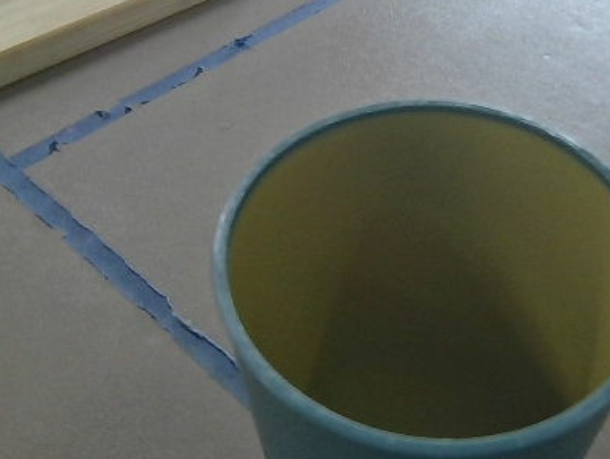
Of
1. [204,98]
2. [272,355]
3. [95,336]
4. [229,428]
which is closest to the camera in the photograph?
[272,355]

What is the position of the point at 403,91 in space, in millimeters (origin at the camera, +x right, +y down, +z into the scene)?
(46, -65, 339)

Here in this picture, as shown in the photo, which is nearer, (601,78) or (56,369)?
(56,369)

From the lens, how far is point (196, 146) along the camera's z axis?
0.312 metres

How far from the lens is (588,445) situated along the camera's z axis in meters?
0.128

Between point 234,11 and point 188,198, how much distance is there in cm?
13.8

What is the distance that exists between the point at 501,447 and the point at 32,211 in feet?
0.733

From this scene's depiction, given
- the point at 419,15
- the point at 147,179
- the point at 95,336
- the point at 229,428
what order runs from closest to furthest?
the point at 229,428, the point at 95,336, the point at 147,179, the point at 419,15

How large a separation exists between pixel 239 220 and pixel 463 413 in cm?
10.2

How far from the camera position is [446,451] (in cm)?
10.7

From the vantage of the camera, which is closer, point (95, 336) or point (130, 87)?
point (95, 336)

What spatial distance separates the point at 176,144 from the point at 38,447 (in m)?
0.136

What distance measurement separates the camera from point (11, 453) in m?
0.219

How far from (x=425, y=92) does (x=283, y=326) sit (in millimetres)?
191

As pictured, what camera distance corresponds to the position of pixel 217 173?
301 millimetres

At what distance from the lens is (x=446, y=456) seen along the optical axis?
10.8cm

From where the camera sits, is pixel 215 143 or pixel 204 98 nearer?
pixel 215 143

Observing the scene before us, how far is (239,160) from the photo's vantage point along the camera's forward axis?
0.306 meters

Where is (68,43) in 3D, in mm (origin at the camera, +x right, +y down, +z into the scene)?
(-109, -86, 347)

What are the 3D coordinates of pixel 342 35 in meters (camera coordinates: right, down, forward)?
(0.019, -0.098, 0.370)

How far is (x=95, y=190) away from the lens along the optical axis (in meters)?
0.293

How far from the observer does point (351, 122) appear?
0.159m
